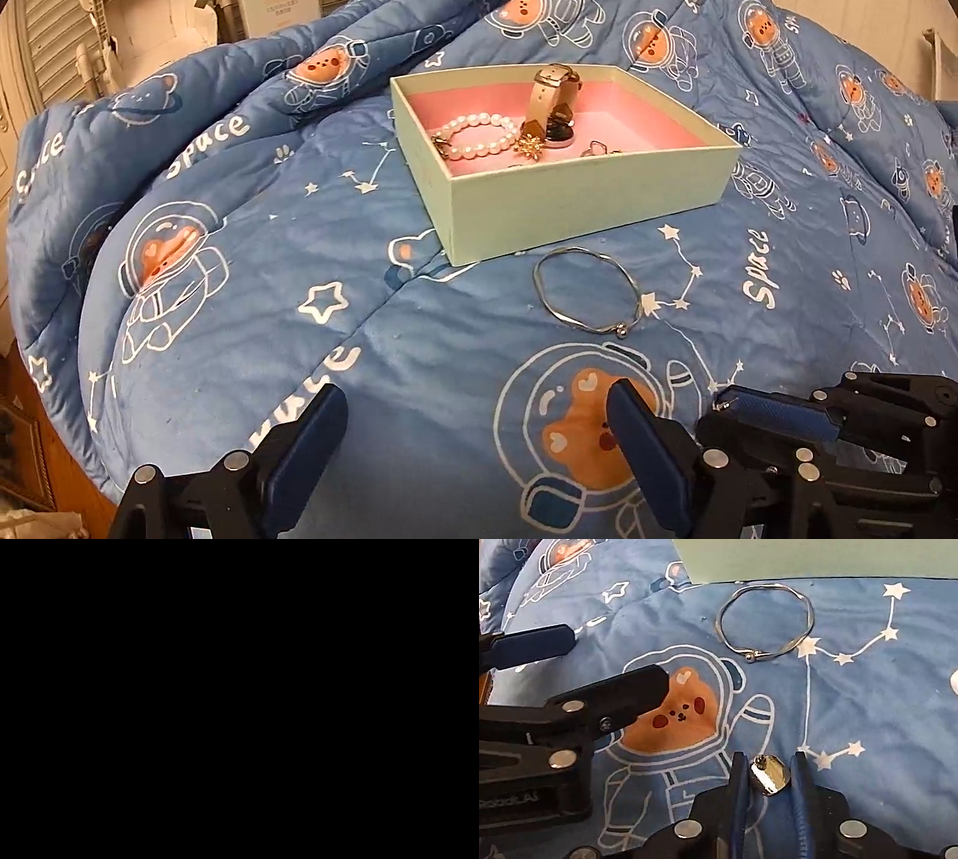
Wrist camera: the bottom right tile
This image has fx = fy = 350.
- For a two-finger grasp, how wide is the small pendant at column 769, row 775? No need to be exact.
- 15 mm
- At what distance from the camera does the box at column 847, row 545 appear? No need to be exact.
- 167 mm
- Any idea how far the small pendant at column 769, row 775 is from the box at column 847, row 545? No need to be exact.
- 120 mm
